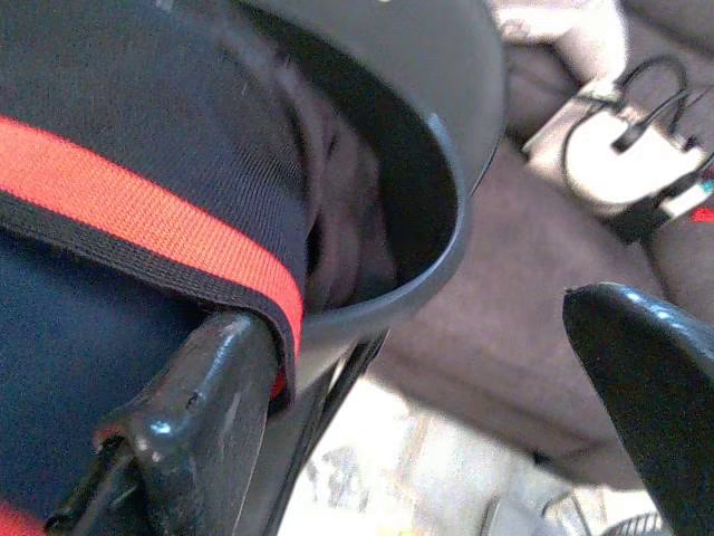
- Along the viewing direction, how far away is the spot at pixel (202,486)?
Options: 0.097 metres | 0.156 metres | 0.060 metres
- 0.060 metres
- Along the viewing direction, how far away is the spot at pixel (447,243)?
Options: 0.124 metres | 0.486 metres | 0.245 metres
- 0.245 metres
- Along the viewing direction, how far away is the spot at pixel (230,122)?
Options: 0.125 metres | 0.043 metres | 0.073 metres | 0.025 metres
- 0.125 metres
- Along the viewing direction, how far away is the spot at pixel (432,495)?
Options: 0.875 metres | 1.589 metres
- 0.875 metres
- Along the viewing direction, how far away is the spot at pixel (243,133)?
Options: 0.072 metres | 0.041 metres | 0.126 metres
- 0.126 metres
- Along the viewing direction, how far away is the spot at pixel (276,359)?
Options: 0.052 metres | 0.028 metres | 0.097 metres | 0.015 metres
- 0.097 metres
